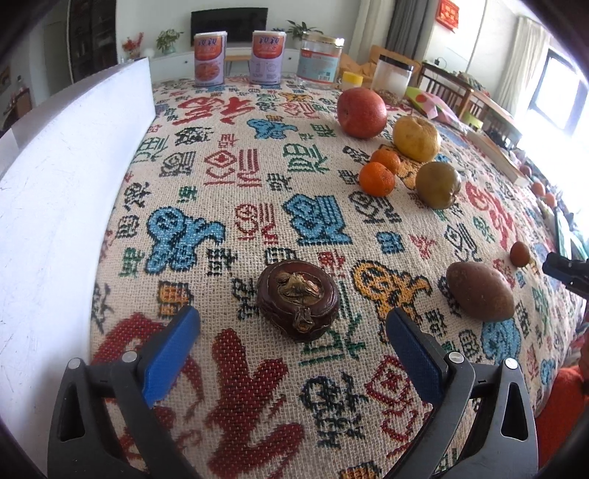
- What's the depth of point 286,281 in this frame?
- It's roughly 110mm from the lens.
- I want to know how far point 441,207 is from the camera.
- Approximately 185mm.
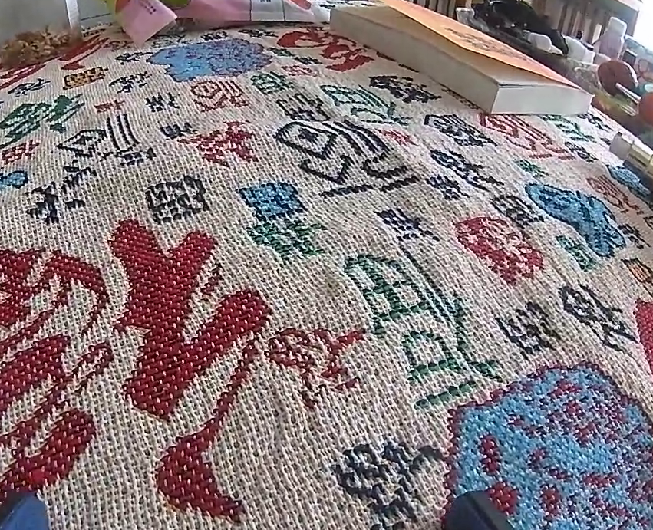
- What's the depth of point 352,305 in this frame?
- It's roughly 154mm from the lens.
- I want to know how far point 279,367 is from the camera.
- Approximately 134mm.
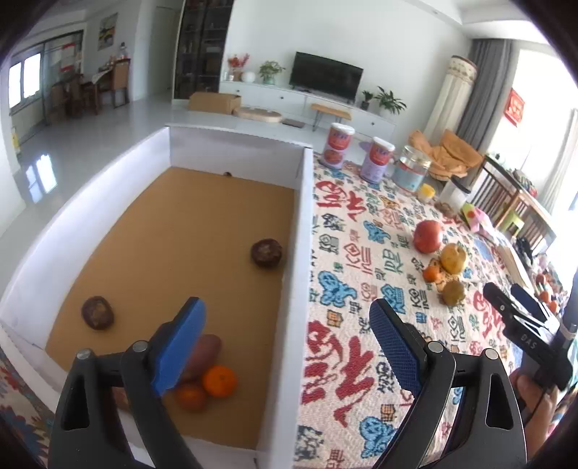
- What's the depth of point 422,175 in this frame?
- It's roughly 524mm from the lens.
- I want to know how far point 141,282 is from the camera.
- Approximately 243mm.
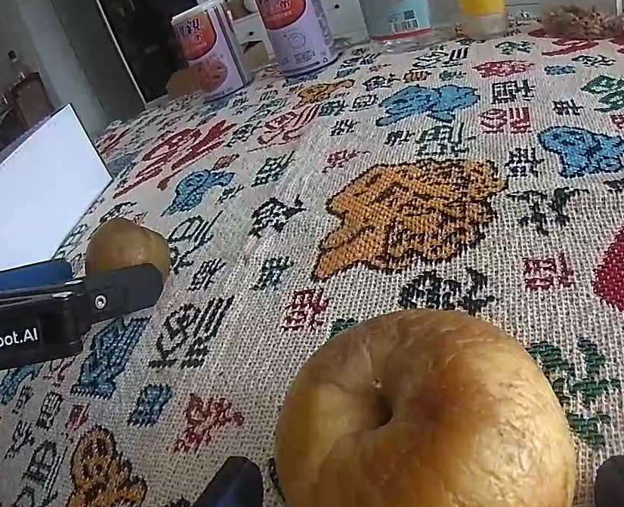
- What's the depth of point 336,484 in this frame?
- It's roughly 85mm from the lens.
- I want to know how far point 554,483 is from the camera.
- Approximately 74mm.
